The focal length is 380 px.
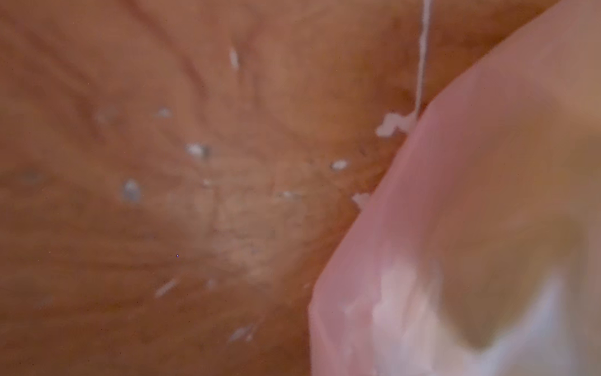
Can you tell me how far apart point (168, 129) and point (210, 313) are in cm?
3.0

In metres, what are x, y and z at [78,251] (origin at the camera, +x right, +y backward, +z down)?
(-0.028, -0.053, 0.008)

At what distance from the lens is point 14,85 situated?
0.147 feet

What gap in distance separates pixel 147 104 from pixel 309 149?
0.081 ft

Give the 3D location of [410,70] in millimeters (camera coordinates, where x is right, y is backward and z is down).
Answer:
(21, -70, -21)

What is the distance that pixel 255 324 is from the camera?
0.072 meters

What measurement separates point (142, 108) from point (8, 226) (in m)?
0.019

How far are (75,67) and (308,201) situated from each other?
3.7 centimetres

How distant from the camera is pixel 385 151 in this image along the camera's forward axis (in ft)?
0.243

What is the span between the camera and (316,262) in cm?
7.5

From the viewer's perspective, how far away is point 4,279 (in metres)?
0.050

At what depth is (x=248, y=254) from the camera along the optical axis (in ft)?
0.215

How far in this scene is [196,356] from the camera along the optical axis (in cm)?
6.7

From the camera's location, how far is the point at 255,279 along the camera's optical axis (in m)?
0.068

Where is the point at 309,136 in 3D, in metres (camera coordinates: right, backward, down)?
(0.002, -0.064, -0.008)

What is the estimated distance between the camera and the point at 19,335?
53 mm

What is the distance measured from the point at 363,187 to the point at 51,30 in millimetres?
51
